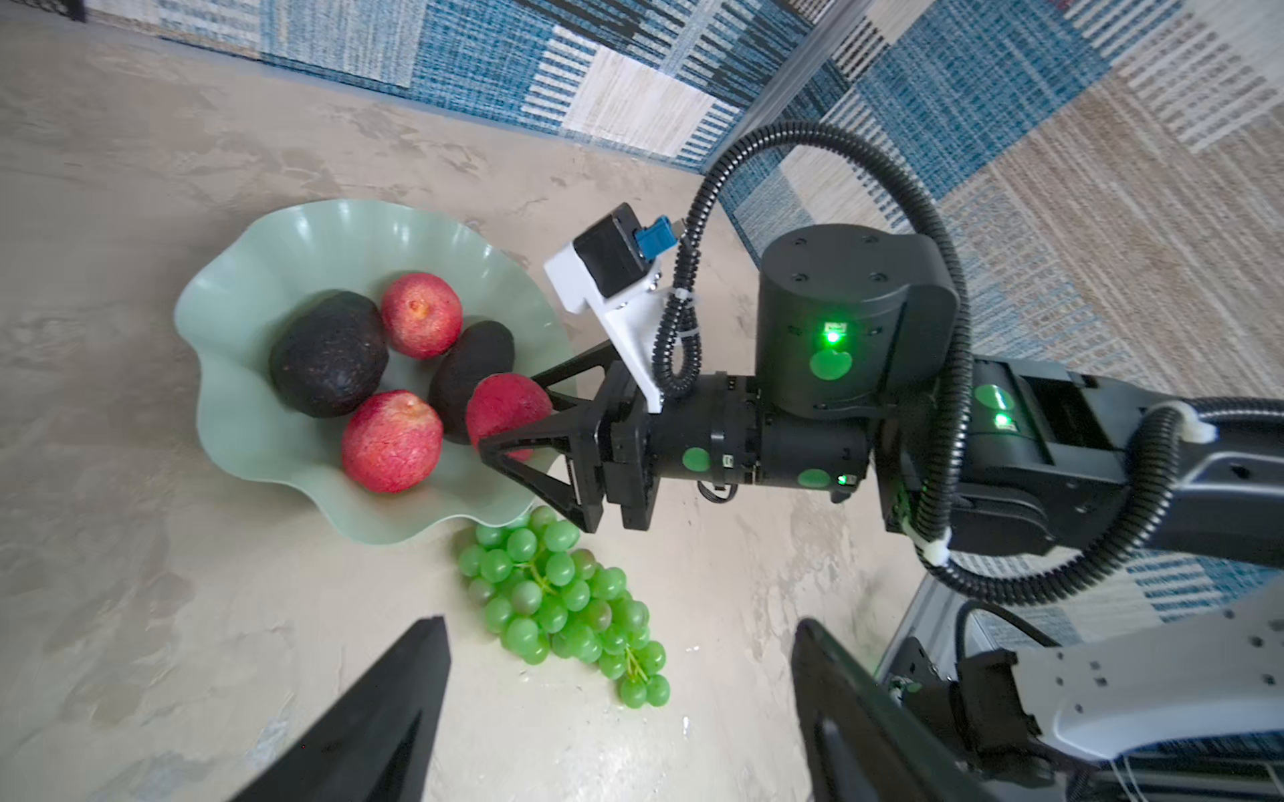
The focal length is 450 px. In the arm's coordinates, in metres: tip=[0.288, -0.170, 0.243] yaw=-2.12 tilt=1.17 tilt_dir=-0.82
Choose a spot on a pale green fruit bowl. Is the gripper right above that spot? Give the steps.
Pale green fruit bowl: at (323, 246)
Where the gripper would land: (397, 706)
Gap right in the picture ≈ -0.117 m
Gap up in the picture ≈ 0.234 m
Picture right, in the arm's axes = (cos(yaw), sin(yaw)) = (cos(-2.12), sin(-2.12)) = (-0.522, -0.853)
Picture up, in the arm's axes = (-sin(yaw), cos(yaw)) = (0.853, -0.522)
Move = gap right * picture right + gap up * picture up = -0.117 * (-0.522, -0.853) + 0.234 * (0.853, -0.522) = (0.261, -0.022) m
Goal = tip + move = (0.288, -0.170) + (0.261, -0.022) = (0.549, -0.192) m
Length of the move = sqrt(0.261^2 + (-0.022)^2) = 0.262 m
Lined up (within 0.02 m)? 0.262 >= 0.02, so no
